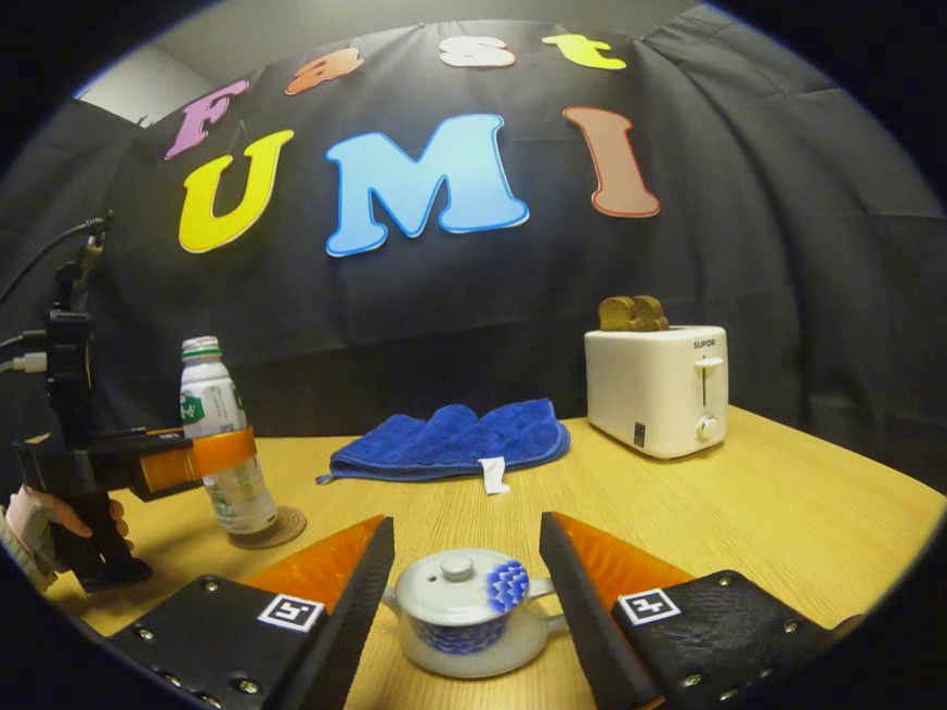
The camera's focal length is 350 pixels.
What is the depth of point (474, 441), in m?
0.403
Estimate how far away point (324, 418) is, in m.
0.652
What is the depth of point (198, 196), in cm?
63.1
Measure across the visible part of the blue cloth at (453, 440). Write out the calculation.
Physical span ≈ 29.9 cm
Endpoints: (332, 454), (565, 428)
Apparent span = √((565 − 332)² + (454 − 428)²) = 234 px
